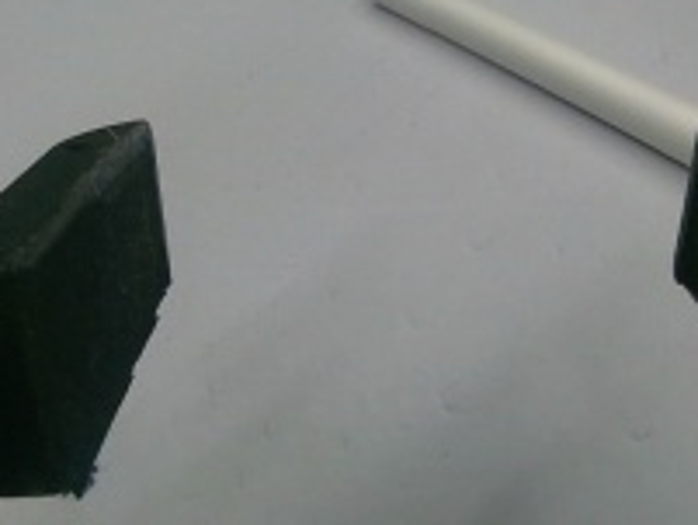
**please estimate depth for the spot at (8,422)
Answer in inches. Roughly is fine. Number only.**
3

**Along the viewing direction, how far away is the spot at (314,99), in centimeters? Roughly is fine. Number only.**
22

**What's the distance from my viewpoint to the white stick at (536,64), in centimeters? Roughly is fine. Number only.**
19

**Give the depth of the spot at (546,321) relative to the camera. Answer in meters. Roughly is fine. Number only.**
0.16

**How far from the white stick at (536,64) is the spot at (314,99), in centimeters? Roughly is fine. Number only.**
6

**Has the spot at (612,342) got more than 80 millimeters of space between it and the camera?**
yes

